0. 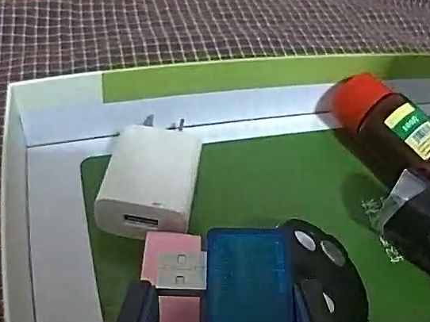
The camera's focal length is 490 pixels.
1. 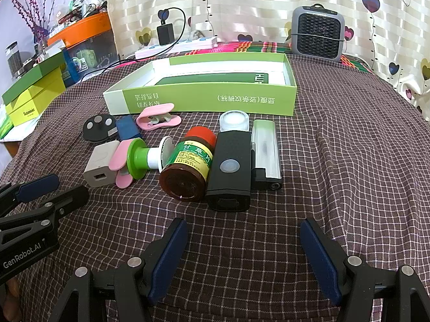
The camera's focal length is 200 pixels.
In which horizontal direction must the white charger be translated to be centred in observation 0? right
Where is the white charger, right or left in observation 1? left
